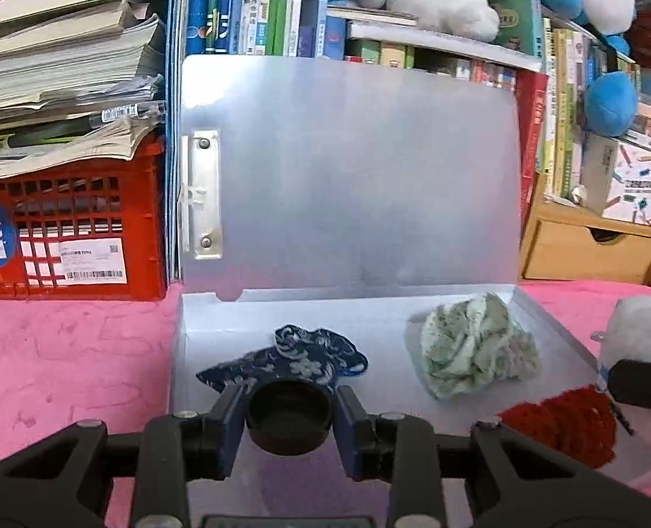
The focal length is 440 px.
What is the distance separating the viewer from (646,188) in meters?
0.45

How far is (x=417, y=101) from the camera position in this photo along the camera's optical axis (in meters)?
0.36

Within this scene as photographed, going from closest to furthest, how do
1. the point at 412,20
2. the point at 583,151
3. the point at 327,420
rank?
the point at 327,420 → the point at 412,20 → the point at 583,151

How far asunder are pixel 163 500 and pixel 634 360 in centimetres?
18.6

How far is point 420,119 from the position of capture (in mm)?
368

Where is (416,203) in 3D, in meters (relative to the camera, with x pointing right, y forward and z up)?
(0.079, 0.377, 0.054)

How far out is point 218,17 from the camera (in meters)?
0.29

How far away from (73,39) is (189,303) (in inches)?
8.92

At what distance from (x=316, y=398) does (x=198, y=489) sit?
10.2 cm

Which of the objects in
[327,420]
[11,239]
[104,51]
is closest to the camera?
[327,420]

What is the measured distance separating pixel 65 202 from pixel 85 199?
0.062 feet

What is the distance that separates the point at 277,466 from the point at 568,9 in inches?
21.68

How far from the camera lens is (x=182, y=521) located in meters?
0.06

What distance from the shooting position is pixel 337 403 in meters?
0.14

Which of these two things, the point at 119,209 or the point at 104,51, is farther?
the point at 119,209

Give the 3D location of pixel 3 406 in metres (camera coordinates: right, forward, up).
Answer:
(-0.210, 0.219, -0.091)

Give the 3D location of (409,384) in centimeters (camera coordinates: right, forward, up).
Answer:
(5.9, 29.2, -8.2)

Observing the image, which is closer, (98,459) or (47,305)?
(98,459)

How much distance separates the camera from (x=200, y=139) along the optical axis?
0.31 m

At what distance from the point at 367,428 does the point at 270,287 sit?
241mm

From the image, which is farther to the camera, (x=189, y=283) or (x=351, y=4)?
(x=351, y=4)

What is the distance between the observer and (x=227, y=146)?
0.32m

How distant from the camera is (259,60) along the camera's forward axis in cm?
31.6
